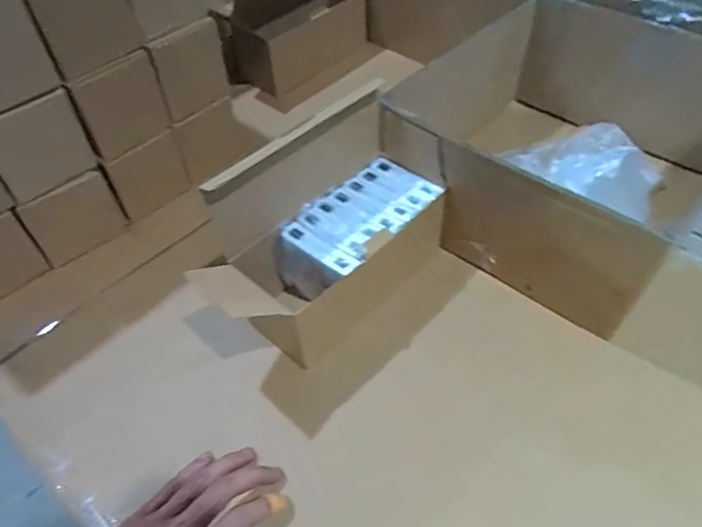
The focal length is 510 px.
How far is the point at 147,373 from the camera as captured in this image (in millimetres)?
508

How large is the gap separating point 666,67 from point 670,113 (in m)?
0.057

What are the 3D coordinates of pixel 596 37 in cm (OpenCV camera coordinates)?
(32.4, -29.9, 67.5)

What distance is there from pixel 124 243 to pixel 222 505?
351 millimetres

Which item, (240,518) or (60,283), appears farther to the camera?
(60,283)

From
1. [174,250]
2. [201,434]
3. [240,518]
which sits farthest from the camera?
[174,250]

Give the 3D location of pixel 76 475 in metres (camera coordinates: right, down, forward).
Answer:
(-0.236, 0.182, 0.438)

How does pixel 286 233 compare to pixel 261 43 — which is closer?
pixel 286 233

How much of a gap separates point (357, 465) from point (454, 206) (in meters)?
0.276

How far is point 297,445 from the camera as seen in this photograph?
17.90 inches

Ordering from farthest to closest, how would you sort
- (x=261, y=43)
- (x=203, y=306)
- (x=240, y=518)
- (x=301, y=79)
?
(x=301, y=79) → (x=261, y=43) → (x=203, y=306) → (x=240, y=518)

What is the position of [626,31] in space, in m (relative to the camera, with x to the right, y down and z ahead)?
(0.353, -0.298, 0.655)

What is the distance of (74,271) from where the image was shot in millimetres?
587

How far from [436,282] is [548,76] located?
15.01 inches

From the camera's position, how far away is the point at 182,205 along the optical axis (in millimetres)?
648

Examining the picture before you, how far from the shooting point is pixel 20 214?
52.6 cm

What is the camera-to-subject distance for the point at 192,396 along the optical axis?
19.28 inches

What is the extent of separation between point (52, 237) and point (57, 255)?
25 millimetres

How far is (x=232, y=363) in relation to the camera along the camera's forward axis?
509 millimetres

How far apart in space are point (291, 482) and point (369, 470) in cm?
6.7

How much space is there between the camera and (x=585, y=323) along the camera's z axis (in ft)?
1.667

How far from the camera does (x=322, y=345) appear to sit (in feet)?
1.663
